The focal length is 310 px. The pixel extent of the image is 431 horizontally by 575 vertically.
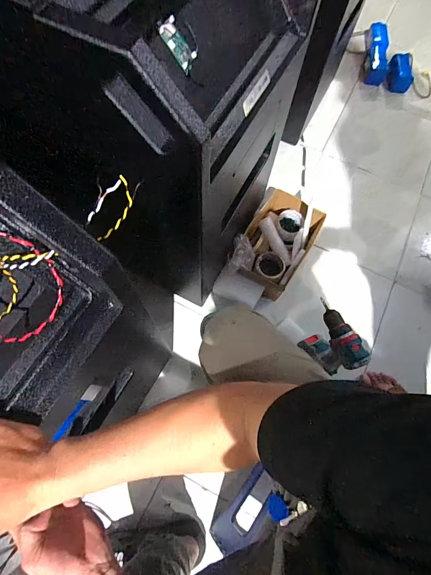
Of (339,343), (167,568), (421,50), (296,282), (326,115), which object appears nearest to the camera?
(167,568)

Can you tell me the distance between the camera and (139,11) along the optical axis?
0.519 meters

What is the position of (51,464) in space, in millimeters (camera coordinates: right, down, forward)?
(-160, 172, 301)

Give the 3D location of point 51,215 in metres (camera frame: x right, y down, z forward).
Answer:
(-0.143, -0.063, 0.269)

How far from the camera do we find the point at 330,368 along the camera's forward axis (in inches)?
34.07

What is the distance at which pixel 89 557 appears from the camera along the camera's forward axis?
351 mm

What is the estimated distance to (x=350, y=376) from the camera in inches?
34.54

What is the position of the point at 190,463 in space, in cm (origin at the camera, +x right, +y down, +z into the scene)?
(-2.5, 17.5, 30.9)

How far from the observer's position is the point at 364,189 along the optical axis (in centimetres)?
120.4

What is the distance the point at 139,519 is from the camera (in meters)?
0.761

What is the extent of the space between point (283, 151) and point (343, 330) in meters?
0.786

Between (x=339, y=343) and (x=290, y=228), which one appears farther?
(x=290, y=228)

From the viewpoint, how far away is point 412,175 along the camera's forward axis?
1173 mm

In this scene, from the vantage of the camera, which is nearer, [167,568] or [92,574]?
[92,574]

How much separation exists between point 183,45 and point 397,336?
3.189 ft

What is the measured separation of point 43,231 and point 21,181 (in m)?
0.042

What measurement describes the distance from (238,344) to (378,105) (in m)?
1.396

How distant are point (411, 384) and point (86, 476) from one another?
96.9cm

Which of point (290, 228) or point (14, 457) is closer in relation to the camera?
point (14, 457)

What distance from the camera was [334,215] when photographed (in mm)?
1094

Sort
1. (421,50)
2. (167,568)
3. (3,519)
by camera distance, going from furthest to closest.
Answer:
(421,50)
(167,568)
(3,519)

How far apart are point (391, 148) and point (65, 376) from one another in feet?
4.483

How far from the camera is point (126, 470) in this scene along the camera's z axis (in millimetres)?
301
